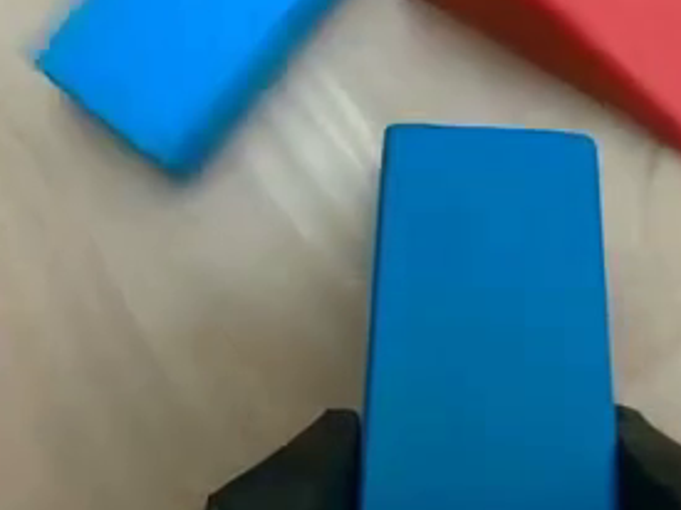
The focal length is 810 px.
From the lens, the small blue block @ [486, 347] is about nine centimetres away.
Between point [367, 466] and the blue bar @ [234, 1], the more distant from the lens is the blue bar @ [234, 1].
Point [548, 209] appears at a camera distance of ten centimetres.
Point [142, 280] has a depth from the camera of twelve centimetres.
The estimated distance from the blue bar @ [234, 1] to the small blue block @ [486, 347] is six centimetres.
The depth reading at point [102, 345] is twelve centimetres.
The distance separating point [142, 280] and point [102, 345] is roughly one centimetre.
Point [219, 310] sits twelve centimetres from the camera.
